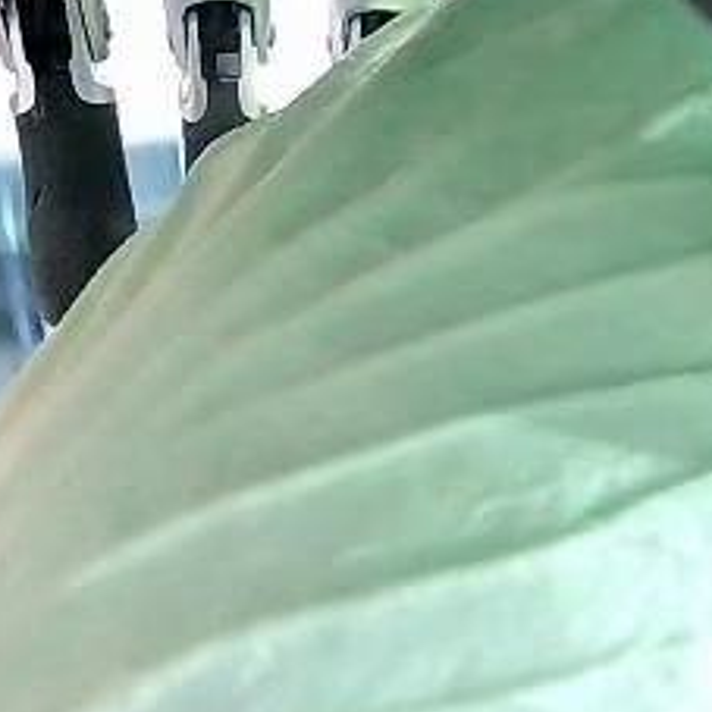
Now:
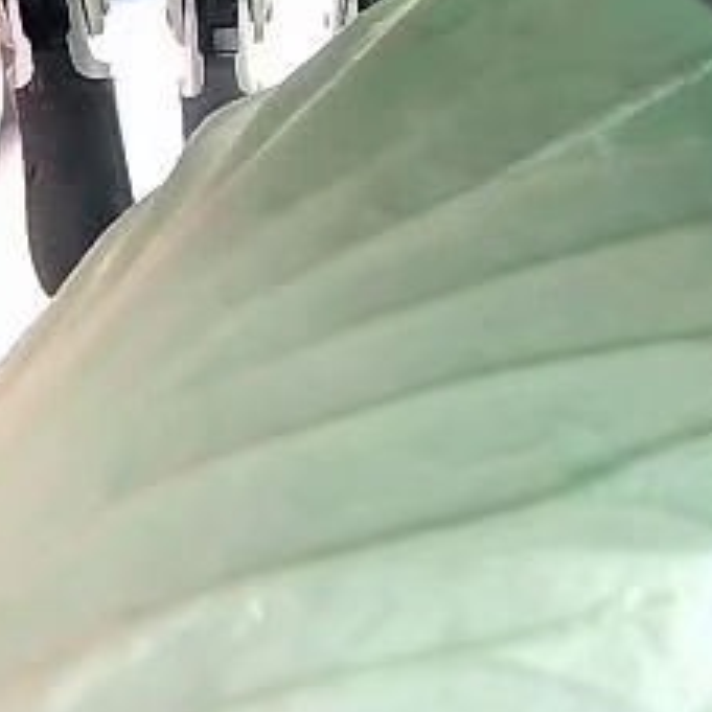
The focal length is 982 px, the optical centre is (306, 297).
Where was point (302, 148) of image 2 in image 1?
moved
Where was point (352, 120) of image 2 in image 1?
moved
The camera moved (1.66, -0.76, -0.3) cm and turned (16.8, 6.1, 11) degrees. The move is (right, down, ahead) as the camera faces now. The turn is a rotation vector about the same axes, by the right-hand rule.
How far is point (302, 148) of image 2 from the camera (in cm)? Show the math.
Same point in image 1: it moved, so can't triangulate
Depth by eye ~ 9.8 cm
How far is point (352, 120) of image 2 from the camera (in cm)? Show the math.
Same point in image 1: it moved, so can't triangulate
Depth by eye ~ 9.8 cm
